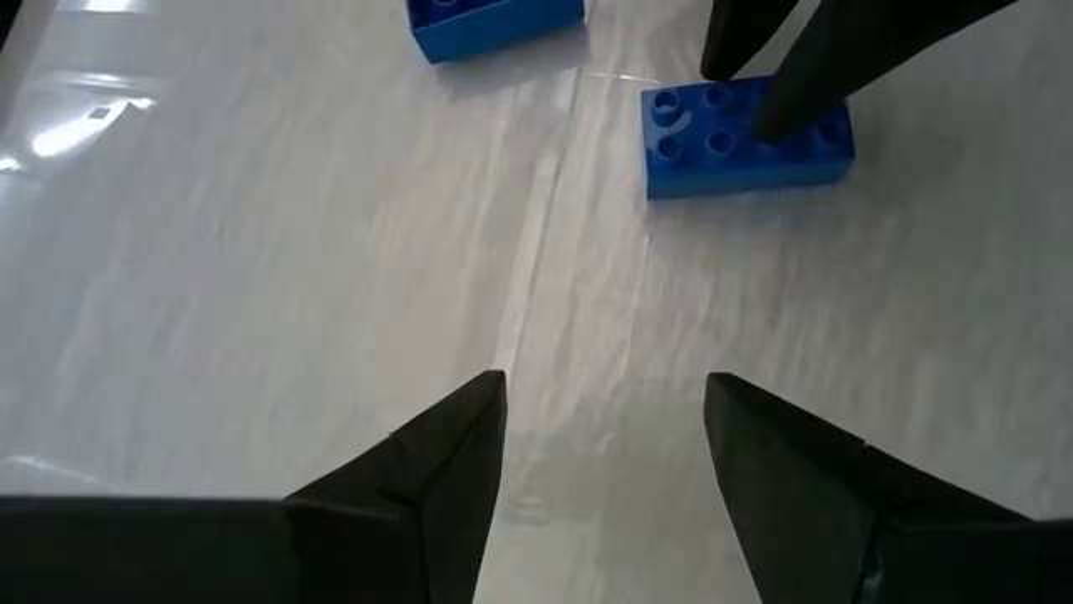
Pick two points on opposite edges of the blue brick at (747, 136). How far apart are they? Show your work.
Real span ≈ 3.6 cm
Edges: (742, 79), (752, 189)
Span in pixels = sqrt((752 - 742)^2 + (189 - 79)^2) = 110 px
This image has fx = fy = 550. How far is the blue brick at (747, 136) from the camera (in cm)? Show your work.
Depth = focal length * real span / span in pixels = 550 * 3.6 / 110 = 18.0 cm
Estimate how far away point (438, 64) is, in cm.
22.5
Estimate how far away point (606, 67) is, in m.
0.212
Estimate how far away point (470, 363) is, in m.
0.198
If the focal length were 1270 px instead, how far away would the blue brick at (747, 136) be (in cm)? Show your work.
Depth = focal length * real span / span in pixels = 1270 * 3.6 / 110 = 41.6 cm
